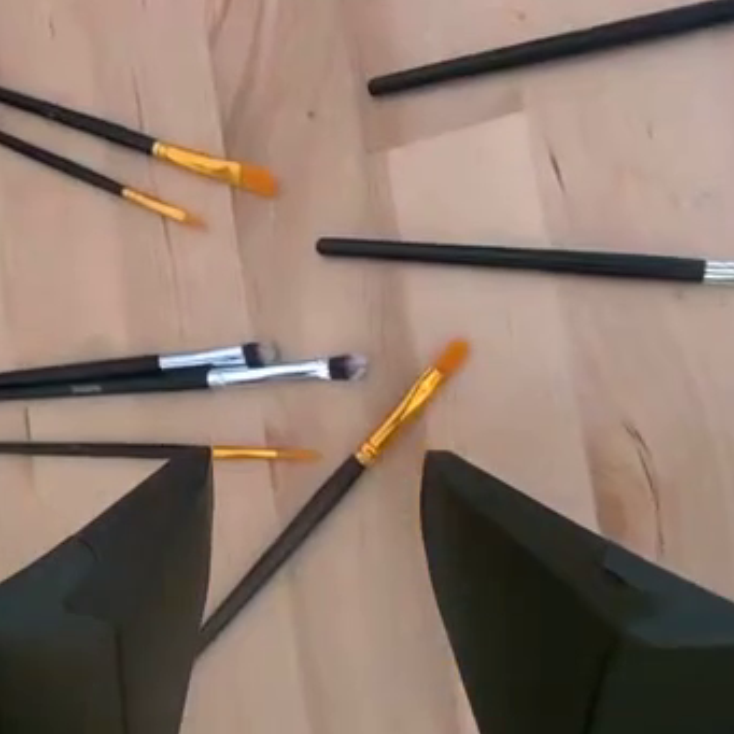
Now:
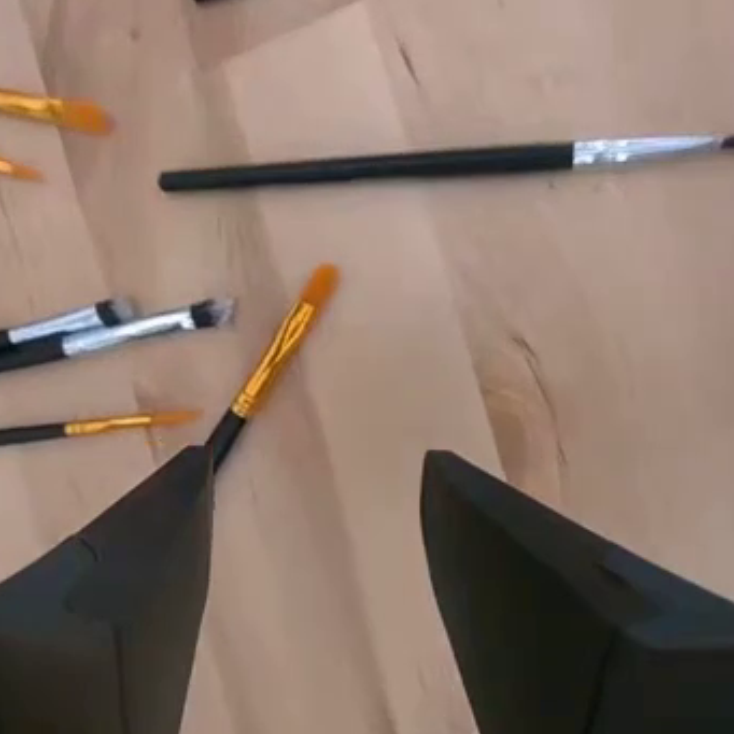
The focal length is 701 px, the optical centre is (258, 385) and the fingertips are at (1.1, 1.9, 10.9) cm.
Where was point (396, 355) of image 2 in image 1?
[514, 428]
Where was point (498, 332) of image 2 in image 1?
[613, 420]
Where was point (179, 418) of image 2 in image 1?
[302, 457]
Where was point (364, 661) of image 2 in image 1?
[444, 706]
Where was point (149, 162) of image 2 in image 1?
[307, 226]
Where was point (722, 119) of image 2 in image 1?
out of view
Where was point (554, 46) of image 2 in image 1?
[696, 172]
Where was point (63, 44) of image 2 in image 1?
[246, 115]
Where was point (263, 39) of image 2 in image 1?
[427, 134]
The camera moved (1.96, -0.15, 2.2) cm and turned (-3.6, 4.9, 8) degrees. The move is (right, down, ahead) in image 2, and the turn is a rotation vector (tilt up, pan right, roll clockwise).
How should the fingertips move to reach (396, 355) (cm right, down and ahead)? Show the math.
Match in image 1: (514, 428)
Lens distortion: small
With the camera's turn undone = (514, 428) rotated by (3.6, -4.9, -8) degrees = (448, 353)
Shift in x = 448 - 396 = 52 px
Pixels from centre = 448 - 258 = 190 px
Depth = (focal length * move right - pixels from centre * move ahead) / shift = (701 * 1.96 - 190 * 2.2) / 52 = (1373.96 - 418) / 52 = 955.96 / 52 = 18.4 cm
Right of the camera = (x - centre x) * depth / focal length = (396 - 258) * 18.4 / 701 = 3.6 cm
Down from the camera = (y - centre y) * depth / focal length = (355 - 385) * 18.4 / 701 = -0.8 cm
From the fingertips = (right, down, depth) - fingertips = (3.6, -0.8, 18.4) - (1.1, 1.9, 10.9) = (2.5, -2.7, 7.5) cm
Would closing now pinch that exact spot? no
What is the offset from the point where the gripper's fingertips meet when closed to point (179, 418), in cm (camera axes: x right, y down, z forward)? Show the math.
Match in image 1: (302, 457)
Lens distortion: small
With the camera's turn undone = (302, 457) rotated by (3.6, -4.9, -8) degrees = (249, 410)
Shift in x = 249 - 179 = 70 px
Pixels from centre = 249 - 258 = -9 px
Depth = (focal length * move right - pixels from centre * move ahead) / shift = (701 * 1.96 - (-9) * 2.2) / 70 = (1373.96 - (-19.8)) / 70 = 1393.76 / 70 = 19.9 cm
Right of the camera = (x - centre x) * depth / focal length = (179 - 258) * 19.9 / 701 = -2.2 cm
Down from the camera = (y - centre y) * depth / focal length = (418 - 385) * 19.9 / 701 = 0.9 cm
From the fingertips = (right, down, depth) - fingertips = (-2.2, 0.9, 19.9) - (1.1, 1.9, 10.9) = (-3.3, -1.0, 9.0) cm
Would closing now pinch that exact spot? no
